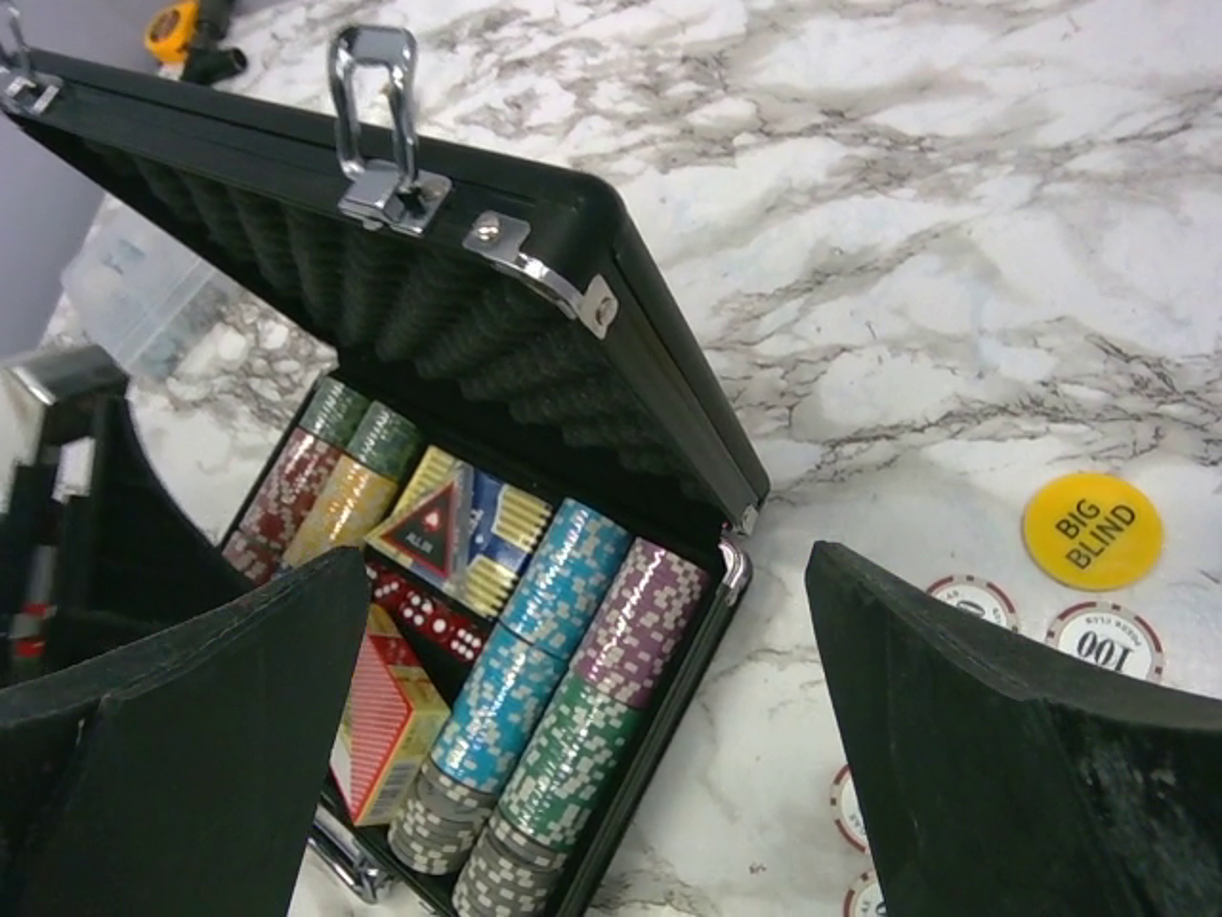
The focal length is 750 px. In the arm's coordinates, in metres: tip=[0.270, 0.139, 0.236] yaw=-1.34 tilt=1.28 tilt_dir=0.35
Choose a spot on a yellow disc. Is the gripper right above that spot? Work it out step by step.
Yellow disc: at (1093, 530)
Spot straight below the gripper: (786, 676)
Offset right in the image ≈ 0.134 m
Offset up in the image ≈ 0.053 m
Image right, in the arm's axes = (cos(yaw), sin(yaw)) = (cos(-1.34), sin(-1.34)) = (0.229, -0.973)
Image up, in the arm's axes = (-sin(yaw), cos(yaw)) = (0.973, 0.229)
Move = offset right × image right + offset up × image up = 0.134 × (0.229, -0.973) + 0.053 × (0.973, 0.229) = (0.082, -0.118) m
New position = tip + move = (0.270, 0.139) + (0.082, -0.118) = (0.352, 0.021) m
Distance to move = √(0.082² + (-0.118)²) = 0.144 m
Lined up (within 0.02 m)? 0.144 ≥ 0.02, so no
